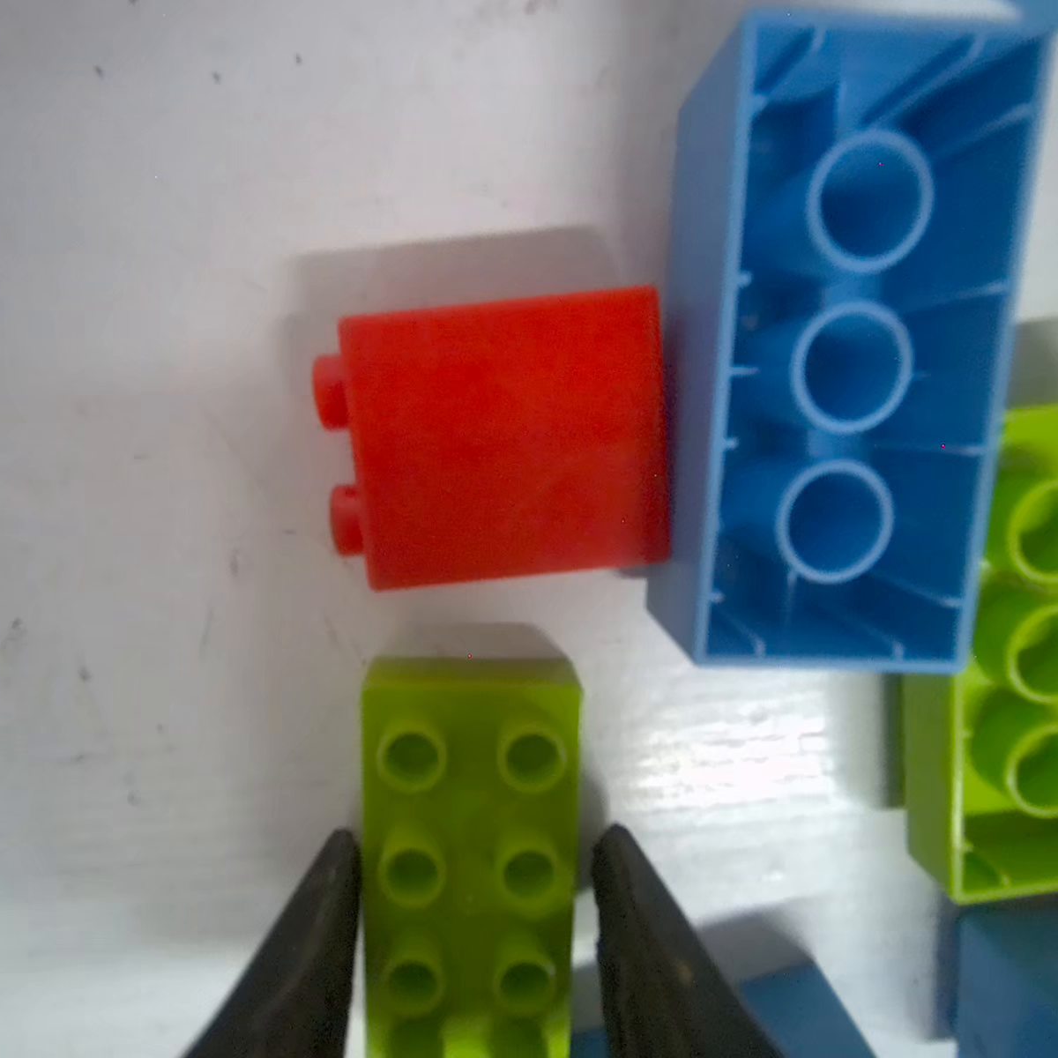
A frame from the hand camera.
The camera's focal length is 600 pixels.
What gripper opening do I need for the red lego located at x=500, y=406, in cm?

4 cm

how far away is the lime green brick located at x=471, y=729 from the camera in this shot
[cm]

8 cm

